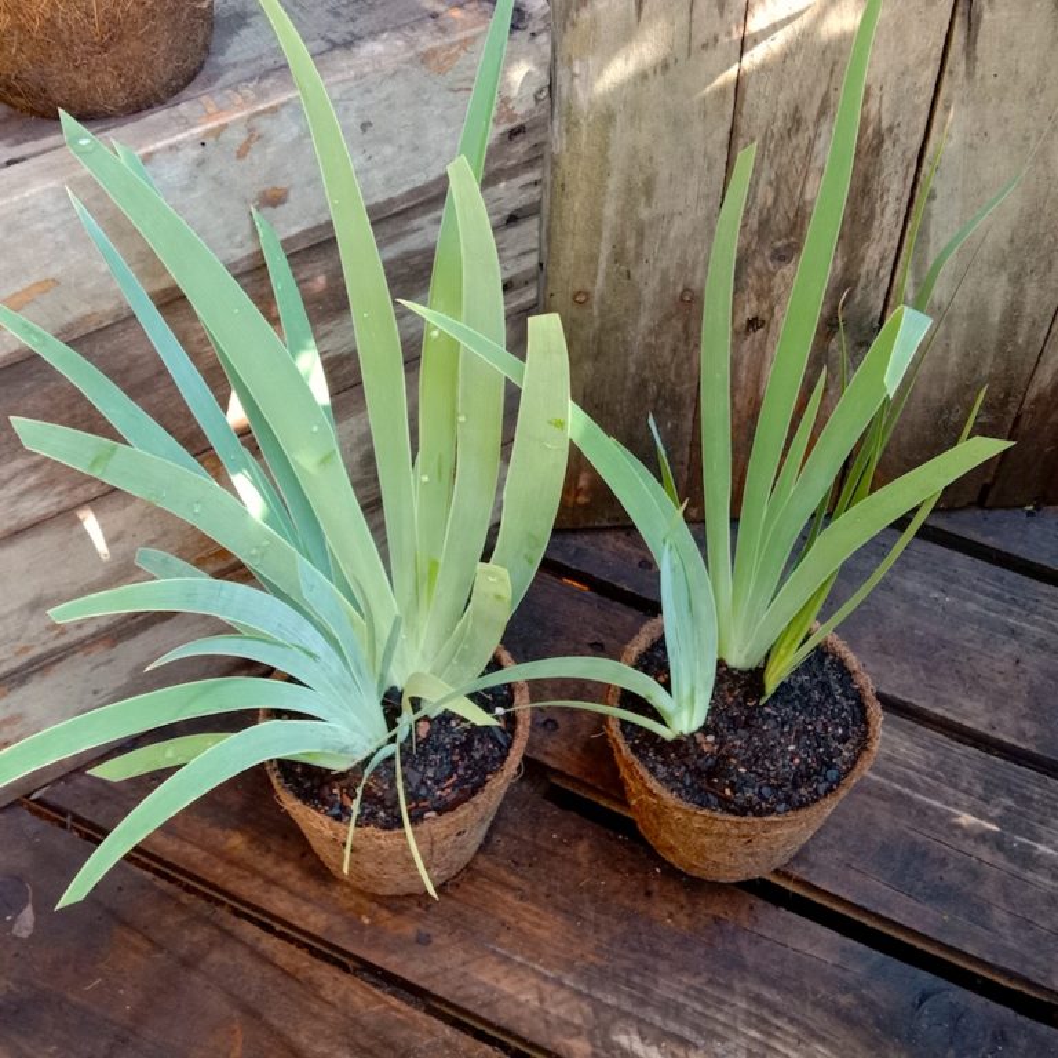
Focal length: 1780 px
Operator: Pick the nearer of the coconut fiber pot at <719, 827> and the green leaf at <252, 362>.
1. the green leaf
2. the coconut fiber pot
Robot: 1. the green leaf
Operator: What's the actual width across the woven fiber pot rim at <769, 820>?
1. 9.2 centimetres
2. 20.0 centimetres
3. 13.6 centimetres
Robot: 3. 13.6 centimetres
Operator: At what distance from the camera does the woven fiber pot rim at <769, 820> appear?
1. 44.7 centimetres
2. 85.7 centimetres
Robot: 2. 85.7 centimetres
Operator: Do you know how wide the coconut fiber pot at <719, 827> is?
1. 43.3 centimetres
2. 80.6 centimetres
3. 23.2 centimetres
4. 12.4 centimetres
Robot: 4. 12.4 centimetres
